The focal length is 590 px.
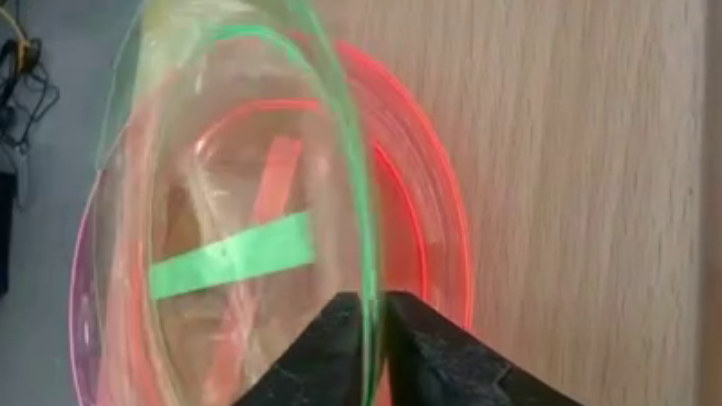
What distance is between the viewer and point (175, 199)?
0.528 feet

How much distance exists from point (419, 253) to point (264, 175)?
46 millimetres

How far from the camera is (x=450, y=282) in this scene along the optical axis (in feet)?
0.456

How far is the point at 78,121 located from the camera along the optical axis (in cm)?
180.5

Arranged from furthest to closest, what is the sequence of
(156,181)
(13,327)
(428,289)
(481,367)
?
(13,327) > (156,181) > (428,289) > (481,367)

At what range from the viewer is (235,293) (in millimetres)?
154

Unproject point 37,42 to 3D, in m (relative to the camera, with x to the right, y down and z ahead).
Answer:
(-1.152, -0.571, 2.016)

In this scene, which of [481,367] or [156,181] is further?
[156,181]

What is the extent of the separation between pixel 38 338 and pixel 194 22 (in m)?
1.916

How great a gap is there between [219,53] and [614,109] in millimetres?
102

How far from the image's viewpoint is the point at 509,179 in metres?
0.135

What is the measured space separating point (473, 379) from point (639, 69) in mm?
85

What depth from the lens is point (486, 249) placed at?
0.443ft

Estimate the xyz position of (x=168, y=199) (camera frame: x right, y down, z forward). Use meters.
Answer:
(-0.054, -0.001, 0.161)

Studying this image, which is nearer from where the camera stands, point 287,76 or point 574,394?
point 574,394

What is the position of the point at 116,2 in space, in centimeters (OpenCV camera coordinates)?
(-76.2, -62.3, 178.8)

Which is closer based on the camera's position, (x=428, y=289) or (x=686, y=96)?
(x=686, y=96)

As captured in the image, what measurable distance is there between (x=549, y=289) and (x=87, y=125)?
6.217ft

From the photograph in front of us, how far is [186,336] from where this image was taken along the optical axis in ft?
0.509

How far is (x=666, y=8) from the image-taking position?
0.409ft

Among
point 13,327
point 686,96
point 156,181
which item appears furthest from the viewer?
point 13,327

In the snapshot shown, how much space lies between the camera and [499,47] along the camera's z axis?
0.142 m

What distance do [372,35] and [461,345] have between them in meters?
0.103
